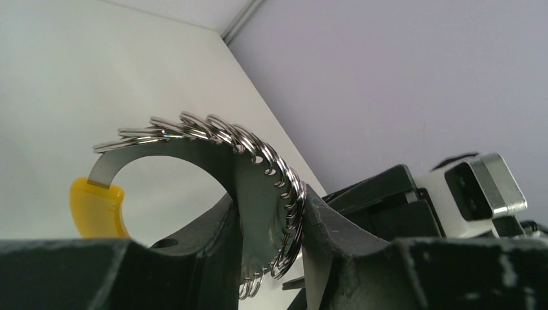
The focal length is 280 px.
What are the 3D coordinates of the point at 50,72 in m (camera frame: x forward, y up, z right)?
(0.400, 0.124, -0.328)

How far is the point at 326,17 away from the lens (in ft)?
2.464

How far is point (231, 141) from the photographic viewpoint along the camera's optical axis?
10.5cm

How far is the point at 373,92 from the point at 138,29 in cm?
57.7

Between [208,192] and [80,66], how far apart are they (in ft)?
0.944

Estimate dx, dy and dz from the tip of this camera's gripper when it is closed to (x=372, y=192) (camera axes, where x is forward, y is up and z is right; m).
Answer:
(0.077, -0.012, 0.080)

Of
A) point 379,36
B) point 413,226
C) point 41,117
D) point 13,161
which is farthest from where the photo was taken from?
point 379,36

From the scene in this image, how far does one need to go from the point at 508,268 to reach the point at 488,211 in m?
0.194

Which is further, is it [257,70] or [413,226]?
[257,70]

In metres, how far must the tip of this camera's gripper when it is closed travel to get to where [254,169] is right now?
0.040

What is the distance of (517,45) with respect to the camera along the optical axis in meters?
0.575

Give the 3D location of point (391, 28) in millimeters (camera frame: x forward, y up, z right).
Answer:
(681, 318, 283)

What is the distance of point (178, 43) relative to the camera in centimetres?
67.5

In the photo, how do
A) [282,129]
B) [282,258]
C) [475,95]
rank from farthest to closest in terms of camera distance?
[282,129] → [475,95] → [282,258]

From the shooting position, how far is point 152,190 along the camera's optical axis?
1.358 ft

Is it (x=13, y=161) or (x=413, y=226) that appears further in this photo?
(x=13, y=161)

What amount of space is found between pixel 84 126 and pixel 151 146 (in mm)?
370

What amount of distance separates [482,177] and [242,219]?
6.61 inches

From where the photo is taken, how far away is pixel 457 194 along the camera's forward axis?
20.9 centimetres

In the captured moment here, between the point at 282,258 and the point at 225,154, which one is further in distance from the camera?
the point at 282,258

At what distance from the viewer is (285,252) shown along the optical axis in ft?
0.436

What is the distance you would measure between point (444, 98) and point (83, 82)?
2.413 feet

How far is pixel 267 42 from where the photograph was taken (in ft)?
2.788

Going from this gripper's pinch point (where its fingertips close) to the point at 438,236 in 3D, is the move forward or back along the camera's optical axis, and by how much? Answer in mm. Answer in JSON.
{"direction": "forward", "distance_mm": 61}

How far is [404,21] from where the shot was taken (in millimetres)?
665

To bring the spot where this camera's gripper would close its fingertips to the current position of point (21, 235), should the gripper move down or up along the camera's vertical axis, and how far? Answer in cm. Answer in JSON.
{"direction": "down", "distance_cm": 6.2}

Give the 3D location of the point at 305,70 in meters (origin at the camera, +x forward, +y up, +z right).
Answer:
(0.807, 0.251, 0.084)
